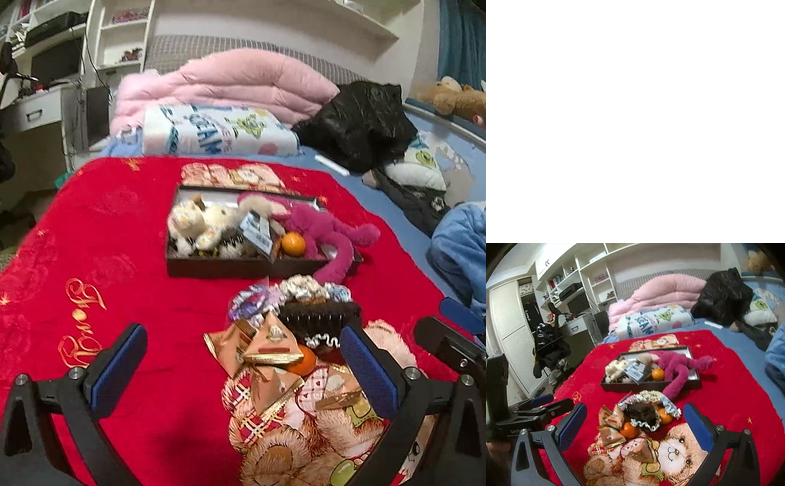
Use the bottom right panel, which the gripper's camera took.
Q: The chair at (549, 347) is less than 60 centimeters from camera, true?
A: no
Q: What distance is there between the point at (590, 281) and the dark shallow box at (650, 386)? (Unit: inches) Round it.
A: About 70 inches, straight-line.
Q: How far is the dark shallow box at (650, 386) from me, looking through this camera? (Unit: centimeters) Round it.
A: Roughly 33 centimeters.
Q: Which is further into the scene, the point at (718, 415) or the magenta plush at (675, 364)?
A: The magenta plush at (675, 364) is further.
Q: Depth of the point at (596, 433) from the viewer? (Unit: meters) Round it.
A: Depth: 0.25 meters.
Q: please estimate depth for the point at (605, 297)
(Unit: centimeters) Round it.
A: Depth: 143 centimeters.
